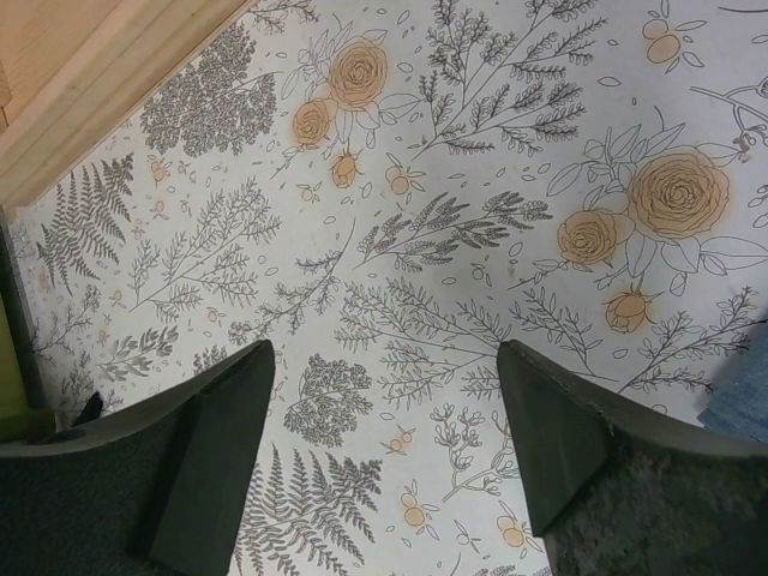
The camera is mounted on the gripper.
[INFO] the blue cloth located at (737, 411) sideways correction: right by 0.137 m
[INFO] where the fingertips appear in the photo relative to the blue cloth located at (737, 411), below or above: above
